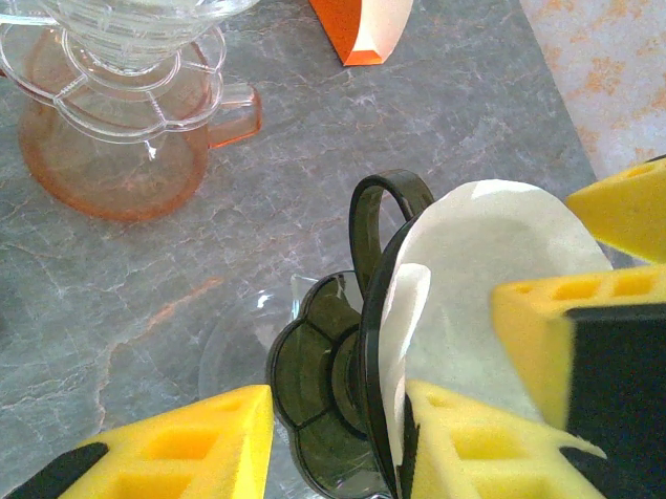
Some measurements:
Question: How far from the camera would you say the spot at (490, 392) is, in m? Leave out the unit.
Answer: 0.140

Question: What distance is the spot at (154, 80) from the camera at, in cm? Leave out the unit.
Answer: 18.9

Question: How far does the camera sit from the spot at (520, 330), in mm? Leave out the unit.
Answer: 111

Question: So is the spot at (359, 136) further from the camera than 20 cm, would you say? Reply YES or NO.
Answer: YES

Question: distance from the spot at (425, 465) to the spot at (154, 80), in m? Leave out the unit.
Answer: 0.194

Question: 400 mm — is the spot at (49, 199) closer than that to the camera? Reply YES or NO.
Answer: YES

